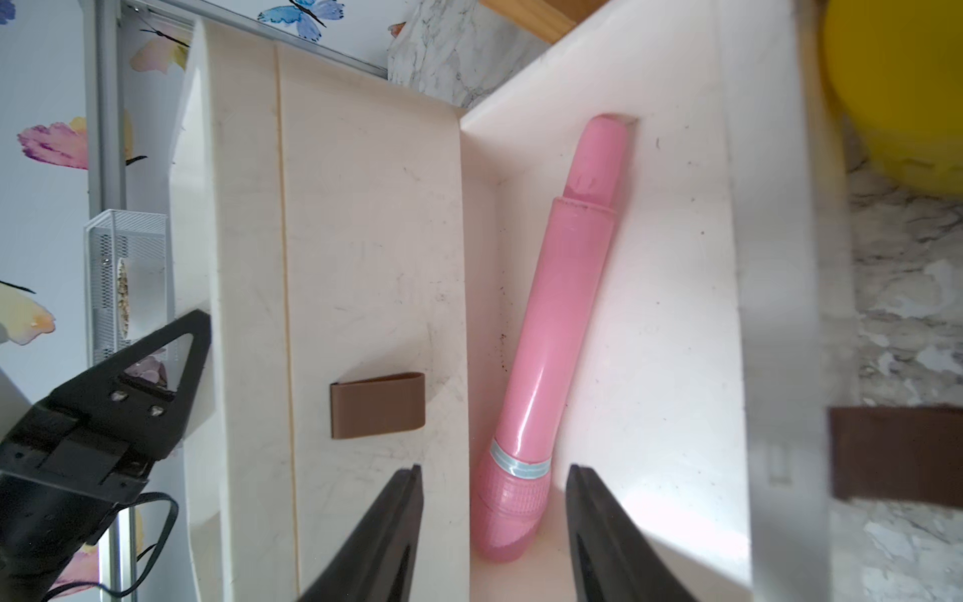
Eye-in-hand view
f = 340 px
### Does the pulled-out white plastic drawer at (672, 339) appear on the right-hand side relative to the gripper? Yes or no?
Yes

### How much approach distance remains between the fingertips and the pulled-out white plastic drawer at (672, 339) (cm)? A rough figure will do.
About 7 cm.

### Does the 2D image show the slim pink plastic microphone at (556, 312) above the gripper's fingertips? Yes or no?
Yes.

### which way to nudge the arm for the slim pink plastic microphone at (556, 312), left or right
Confirmed: right.

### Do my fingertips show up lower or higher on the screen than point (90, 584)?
The fingertips are higher in the frame.

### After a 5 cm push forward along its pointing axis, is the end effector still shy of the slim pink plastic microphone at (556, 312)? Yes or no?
Yes

